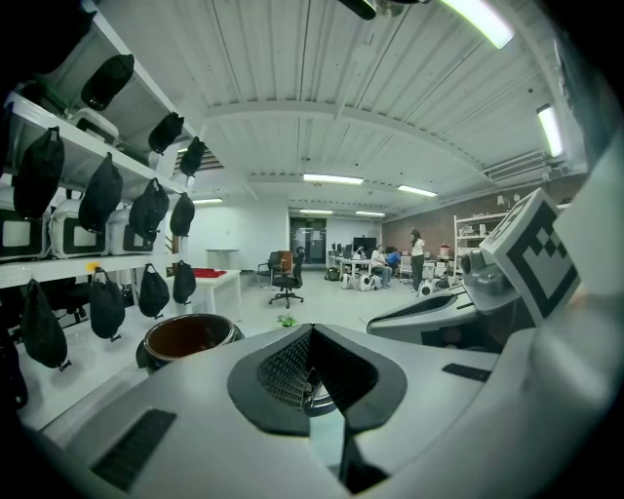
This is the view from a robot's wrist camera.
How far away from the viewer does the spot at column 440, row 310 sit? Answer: I'd say 8.6 cm.
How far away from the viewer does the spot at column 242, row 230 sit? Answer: I'd say 428.1 cm.
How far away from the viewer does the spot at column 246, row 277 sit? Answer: I'd say 415.2 cm.
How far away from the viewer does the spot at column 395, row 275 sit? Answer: I'd say 458.2 cm.
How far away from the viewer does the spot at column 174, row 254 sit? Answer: I'd say 69.7 cm.
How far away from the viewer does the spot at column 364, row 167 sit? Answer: I'd say 287.4 cm.
